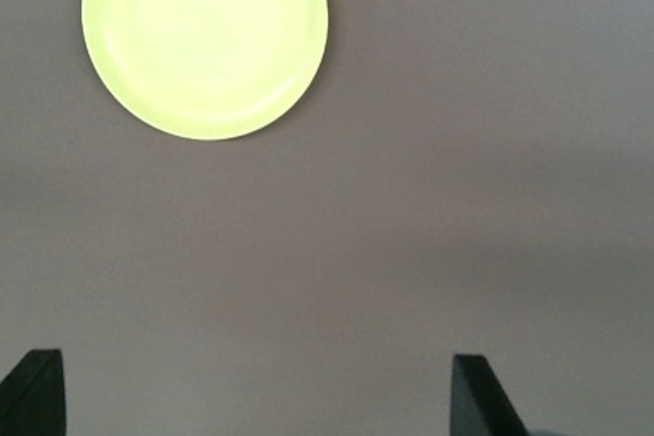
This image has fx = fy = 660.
whats the distance to the yellow plate seen at x=204, y=2 from the gripper fingers
Reply in plain English.
The yellow plate seen at x=204, y=2 is 15.1 inches away.
